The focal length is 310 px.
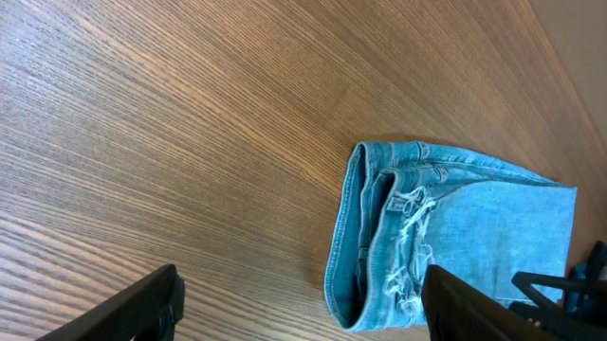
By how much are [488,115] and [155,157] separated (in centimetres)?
41.1

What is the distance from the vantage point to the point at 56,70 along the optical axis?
194 mm

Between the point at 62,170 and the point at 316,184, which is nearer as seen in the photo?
the point at 62,170

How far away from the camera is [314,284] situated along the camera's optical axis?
1.024 ft

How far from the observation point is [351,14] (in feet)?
0.954

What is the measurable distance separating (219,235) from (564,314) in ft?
0.994

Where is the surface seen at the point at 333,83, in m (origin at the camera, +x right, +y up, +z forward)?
(0.028, 0.083, 0.291)

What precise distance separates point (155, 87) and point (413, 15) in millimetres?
270

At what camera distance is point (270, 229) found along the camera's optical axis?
280 mm

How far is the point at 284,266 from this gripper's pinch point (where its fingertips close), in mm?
206

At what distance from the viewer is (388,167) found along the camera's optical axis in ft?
0.998

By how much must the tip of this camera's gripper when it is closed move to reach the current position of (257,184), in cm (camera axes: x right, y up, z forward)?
(-3.9, 2.2, 17.3)

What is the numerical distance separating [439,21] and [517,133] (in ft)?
0.740

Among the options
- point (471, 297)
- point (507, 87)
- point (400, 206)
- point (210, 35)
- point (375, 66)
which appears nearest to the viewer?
point (471, 297)

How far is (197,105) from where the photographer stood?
23.7cm

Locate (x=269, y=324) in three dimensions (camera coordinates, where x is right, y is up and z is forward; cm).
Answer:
(-3.3, -14.7, 29.3)

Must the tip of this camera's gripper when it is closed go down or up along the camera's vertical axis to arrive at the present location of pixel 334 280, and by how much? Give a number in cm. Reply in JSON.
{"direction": "down", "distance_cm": 7.3}

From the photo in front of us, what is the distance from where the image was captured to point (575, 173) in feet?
1.846

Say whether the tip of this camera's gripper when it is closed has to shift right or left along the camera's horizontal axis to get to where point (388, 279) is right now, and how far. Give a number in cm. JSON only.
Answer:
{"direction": "right", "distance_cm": 7.8}

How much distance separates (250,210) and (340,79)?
0.491 ft

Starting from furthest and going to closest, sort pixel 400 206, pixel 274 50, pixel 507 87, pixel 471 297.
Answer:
pixel 507 87 → pixel 400 206 → pixel 274 50 → pixel 471 297

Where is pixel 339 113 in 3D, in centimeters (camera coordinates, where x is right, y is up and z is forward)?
(3.4, 5.6, 29.9)

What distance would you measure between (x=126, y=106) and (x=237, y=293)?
0.582ft

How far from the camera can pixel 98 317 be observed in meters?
0.062

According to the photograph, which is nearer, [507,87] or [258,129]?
[258,129]

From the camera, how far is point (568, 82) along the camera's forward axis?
505 mm

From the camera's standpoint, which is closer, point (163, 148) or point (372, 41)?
point (163, 148)
